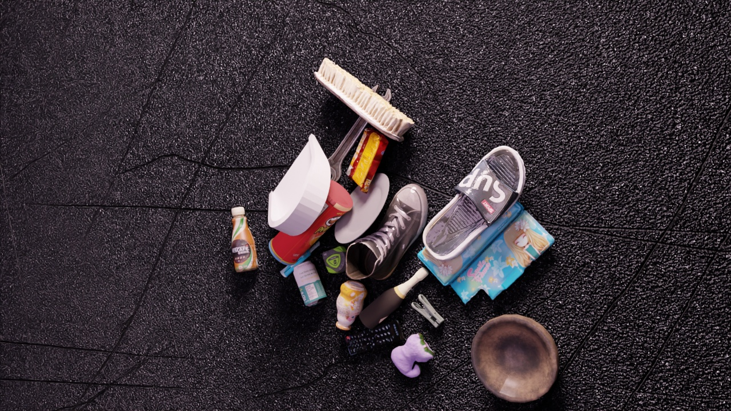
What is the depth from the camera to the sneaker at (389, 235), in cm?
111.6
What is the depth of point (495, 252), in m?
1.035
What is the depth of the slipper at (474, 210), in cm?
101.8
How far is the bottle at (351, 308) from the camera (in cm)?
119.6
